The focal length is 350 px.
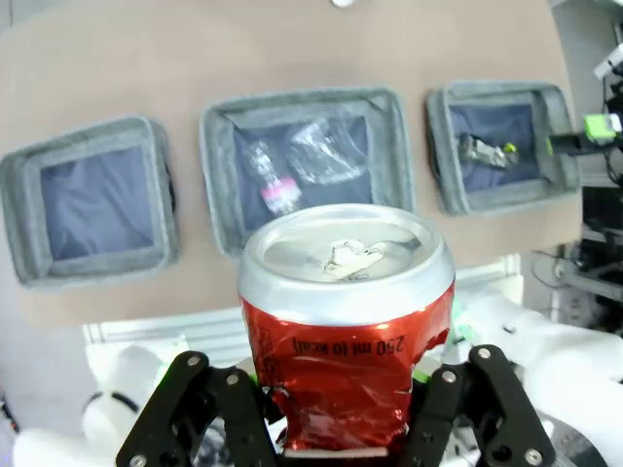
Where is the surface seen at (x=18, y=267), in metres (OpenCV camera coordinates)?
(-0.473, 0.044, 0.418)

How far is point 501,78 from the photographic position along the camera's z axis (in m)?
0.57

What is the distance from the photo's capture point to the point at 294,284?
0.282 ft

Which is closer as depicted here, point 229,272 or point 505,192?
point 229,272

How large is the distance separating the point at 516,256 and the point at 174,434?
0.88m

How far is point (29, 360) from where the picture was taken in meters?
1.33

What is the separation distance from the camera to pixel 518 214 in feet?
2.03

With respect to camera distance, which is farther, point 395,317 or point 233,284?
point 233,284

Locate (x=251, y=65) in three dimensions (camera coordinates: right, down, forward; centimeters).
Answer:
(-10.0, -27.4, 50.4)

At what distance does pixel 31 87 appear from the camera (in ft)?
1.44

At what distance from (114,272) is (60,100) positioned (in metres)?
0.32

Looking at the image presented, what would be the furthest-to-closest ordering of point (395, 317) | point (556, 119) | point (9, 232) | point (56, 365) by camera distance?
point (56, 365), point (556, 119), point (9, 232), point (395, 317)

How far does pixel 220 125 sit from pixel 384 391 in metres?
0.48

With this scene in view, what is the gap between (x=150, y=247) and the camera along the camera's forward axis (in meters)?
0.51

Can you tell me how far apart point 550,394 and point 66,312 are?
81.2 centimetres

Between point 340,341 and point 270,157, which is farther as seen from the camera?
point 270,157

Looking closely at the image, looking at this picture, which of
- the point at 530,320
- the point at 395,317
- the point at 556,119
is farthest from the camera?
the point at 530,320

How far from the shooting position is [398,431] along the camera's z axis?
9.2cm

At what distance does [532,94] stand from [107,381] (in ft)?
3.25

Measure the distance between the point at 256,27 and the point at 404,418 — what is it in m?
0.58

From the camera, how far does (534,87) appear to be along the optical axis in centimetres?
51.7

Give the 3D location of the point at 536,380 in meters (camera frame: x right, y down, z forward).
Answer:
(0.346, 0.220, 0.442)

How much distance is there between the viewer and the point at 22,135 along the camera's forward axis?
0.45m
